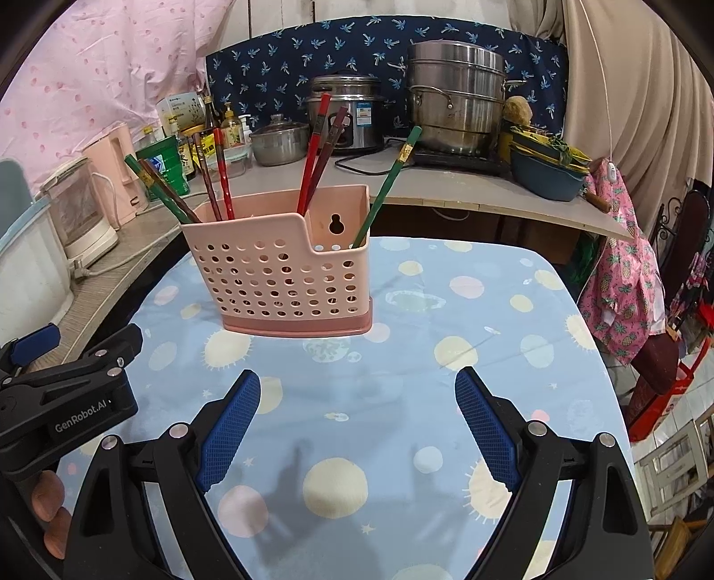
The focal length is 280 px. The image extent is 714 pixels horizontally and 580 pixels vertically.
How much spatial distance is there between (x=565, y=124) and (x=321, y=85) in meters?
0.865

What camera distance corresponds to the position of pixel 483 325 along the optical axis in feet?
0.996

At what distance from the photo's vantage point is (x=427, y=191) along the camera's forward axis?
0.538 meters

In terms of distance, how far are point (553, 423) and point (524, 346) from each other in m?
0.098

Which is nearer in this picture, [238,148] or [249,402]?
[249,402]

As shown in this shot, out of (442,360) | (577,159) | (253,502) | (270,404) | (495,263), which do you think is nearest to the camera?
(253,502)

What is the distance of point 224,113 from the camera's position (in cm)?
77.7

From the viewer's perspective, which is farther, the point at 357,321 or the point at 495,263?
the point at 495,263

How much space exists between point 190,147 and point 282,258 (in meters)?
0.853

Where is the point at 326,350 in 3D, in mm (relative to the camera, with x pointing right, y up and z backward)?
(-34, -54, -293)

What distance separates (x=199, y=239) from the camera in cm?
23.5

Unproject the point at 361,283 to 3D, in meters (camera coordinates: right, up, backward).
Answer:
(0.003, 0.016, -0.270)

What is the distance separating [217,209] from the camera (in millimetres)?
269

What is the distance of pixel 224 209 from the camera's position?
0.888 ft

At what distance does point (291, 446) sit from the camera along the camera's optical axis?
0.213m

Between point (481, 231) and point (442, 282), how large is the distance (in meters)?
0.379

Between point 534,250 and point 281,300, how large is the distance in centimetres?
70.5

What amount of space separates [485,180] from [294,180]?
1.582 feet

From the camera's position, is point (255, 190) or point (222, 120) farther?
point (222, 120)

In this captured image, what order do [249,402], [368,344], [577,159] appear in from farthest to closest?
1. [577,159]
2. [368,344]
3. [249,402]

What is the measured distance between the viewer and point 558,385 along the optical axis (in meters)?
0.232

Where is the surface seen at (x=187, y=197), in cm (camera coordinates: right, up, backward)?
(-41.2, 24.5, -54.0)

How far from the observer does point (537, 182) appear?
546 millimetres
